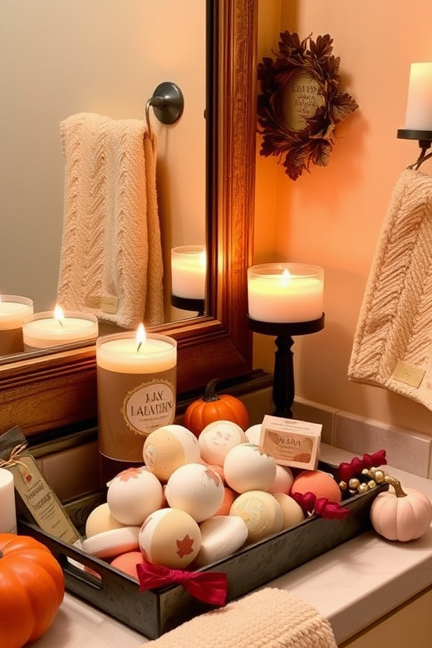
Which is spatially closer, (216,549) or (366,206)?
(216,549)

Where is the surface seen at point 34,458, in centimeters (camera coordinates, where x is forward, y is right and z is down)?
(110, -23, 17)

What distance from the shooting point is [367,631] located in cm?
103

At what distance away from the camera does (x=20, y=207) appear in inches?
44.5

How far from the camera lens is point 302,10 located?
1350 millimetres

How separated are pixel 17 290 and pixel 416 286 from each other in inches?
20.9

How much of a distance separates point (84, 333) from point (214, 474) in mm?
338

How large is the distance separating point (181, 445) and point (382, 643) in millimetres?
352

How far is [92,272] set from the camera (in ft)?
4.03

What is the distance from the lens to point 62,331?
1201 millimetres

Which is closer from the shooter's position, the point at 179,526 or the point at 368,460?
the point at 179,526

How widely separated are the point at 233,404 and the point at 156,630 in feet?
1.46

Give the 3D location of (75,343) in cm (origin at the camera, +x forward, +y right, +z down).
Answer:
(121, -19, 3)

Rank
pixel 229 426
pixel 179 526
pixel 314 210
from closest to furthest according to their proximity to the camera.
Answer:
1. pixel 179 526
2. pixel 229 426
3. pixel 314 210

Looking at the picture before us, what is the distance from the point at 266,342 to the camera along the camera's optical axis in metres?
1.48

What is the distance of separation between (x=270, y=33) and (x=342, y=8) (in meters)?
0.13

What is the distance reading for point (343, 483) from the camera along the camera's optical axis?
1126 millimetres

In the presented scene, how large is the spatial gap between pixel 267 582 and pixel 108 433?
299 millimetres

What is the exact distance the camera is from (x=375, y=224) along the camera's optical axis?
51.5 inches

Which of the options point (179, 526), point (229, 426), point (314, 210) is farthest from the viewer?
point (314, 210)

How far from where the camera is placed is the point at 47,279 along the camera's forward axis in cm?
117

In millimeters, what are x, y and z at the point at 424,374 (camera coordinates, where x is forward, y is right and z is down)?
(1178, 282, 68)

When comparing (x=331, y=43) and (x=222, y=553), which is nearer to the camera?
(x=222, y=553)
